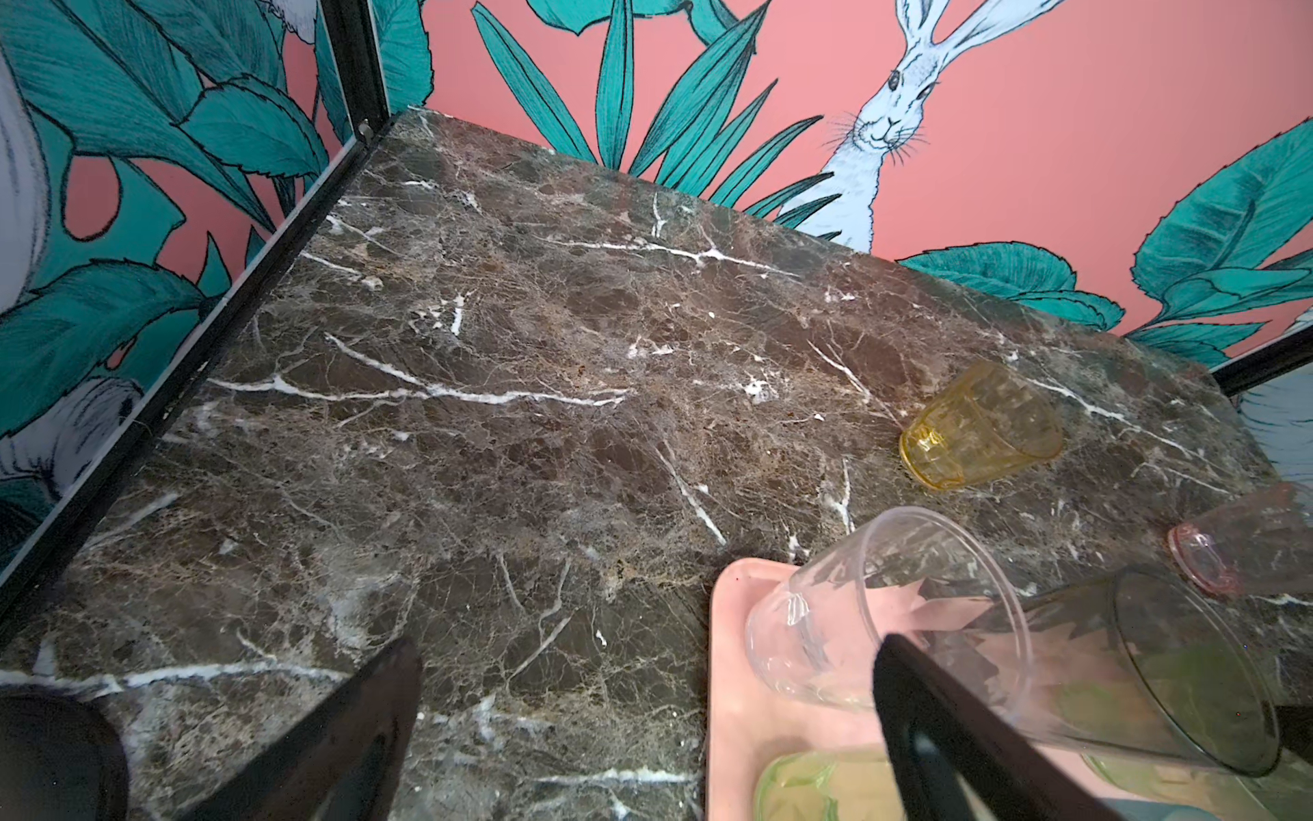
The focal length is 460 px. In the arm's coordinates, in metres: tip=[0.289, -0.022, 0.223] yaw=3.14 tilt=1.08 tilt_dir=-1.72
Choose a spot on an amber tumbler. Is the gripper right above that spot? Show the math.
Amber tumbler: at (987, 429)
Spot straight below the gripper: (541, 710)
Gap right in the picture ~ 0.303 m
Gap up in the picture ~ 0.161 m
Picture right, in the arm's axes = (cos(yaw), sin(yaw)) = (cos(3.14), sin(3.14)) = (-1.000, 0.002)
Picture up, in the arm's axes = (-sin(yaw), cos(yaw)) = (-0.002, -1.000)
Move = gap right * picture right + gap up * picture up = 0.303 * (-1.000, 0.002) + 0.161 * (-0.002, -1.000) = (-0.303, -0.160) m
Goal = tip + move = (0.289, -0.022) + (-0.303, -0.160) = (-0.014, -0.182) m
Length of the move = sqrt((-0.303)**2 + (-0.160)**2) = 0.343 m
Lined up (within 0.02 m)? 0.343 >= 0.02, so no
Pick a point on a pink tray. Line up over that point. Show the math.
Pink tray: at (763, 725)
Spot straight below the gripper: (541, 710)
Gap right in the picture ~ 0.136 m
Gap up in the picture ~ -0.008 m
Picture right, in the arm's axes = (cos(yaw), sin(yaw)) = (cos(3.14), sin(3.14)) = (-1.000, 0.002)
Picture up, in the arm's axes = (-sin(yaw), cos(yaw)) = (-0.002, -1.000)
Move = gap right * picture right + gap up * picture up = 0.136 * (-1.000, 0.002) + (-0.008) * (-0.002, -1.000) = (-0.136, 0.008) m
Goal = tip + move = (0.289, -0.022) + (-0.136, 0.008) = (0.153, -0.014) m
Length of the move = sqrt((-0.136)**2 + 0.008**2) = 0.136 m
Already lined up (within 0.02 m)? 0.136 >= 0.02, so no
